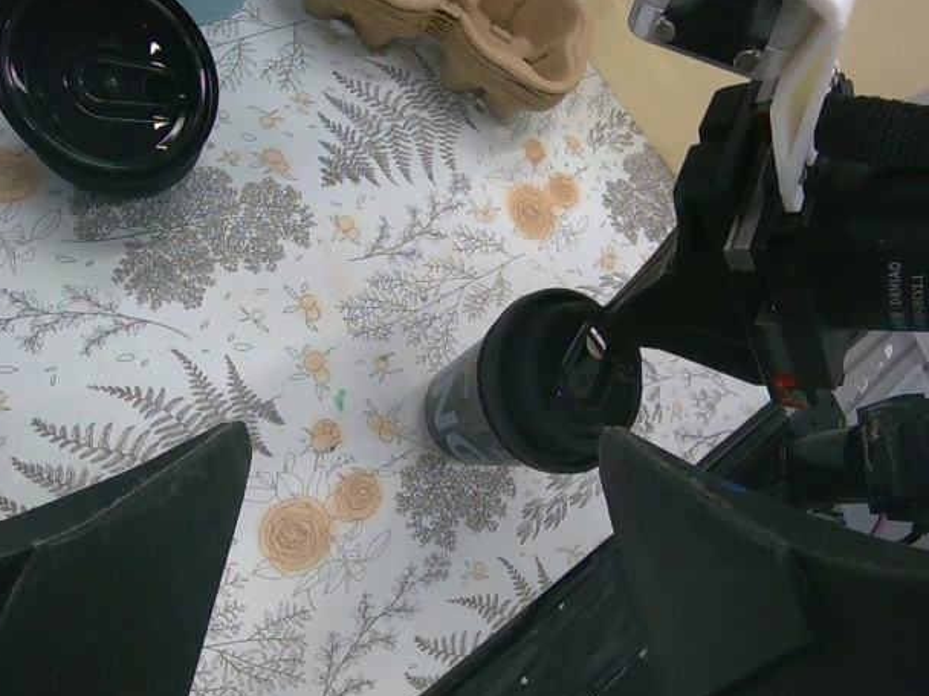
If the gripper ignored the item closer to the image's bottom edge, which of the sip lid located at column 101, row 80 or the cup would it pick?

the sip lid

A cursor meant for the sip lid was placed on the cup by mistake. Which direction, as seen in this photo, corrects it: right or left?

left

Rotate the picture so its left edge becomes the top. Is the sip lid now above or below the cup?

above

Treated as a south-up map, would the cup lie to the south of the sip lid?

no

